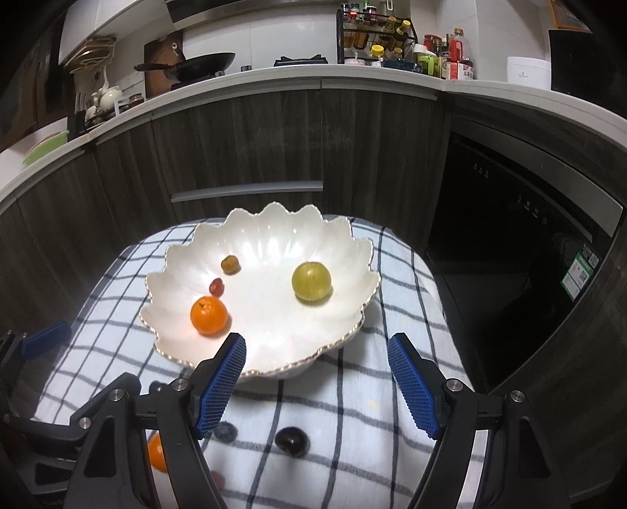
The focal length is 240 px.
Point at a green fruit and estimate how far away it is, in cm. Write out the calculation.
Pixel: (310, 278)
Opposite edges: (291, 281), (330, 281)
Apparent size = 330 - 291 = 39 px
Real size ≈ 4.7 cm
Depth = focal length · real size / apparent size = 240 · 4.7 / 39 = 28.9 cm
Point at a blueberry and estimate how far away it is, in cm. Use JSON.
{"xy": [292, 441], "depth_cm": 16.1}
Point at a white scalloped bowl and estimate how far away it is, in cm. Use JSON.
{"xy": [286, 333], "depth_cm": 26.5}
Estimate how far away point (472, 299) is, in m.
0.564
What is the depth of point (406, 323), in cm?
26.8
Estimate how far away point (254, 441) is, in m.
0.176
